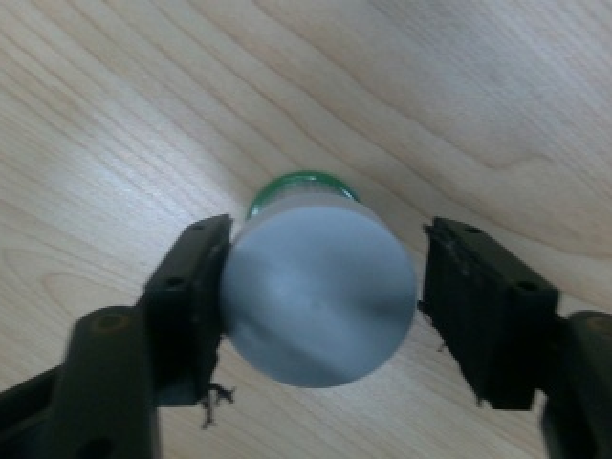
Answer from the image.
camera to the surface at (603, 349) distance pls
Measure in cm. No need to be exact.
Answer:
The surface at (603, 349) sits about 6 cm away.
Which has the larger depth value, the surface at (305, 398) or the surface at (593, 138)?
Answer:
Farther: the surface at (305, 398)
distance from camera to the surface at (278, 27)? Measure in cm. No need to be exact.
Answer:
12 cm from the camera.
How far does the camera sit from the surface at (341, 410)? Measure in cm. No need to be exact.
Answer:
That's 16 cm.
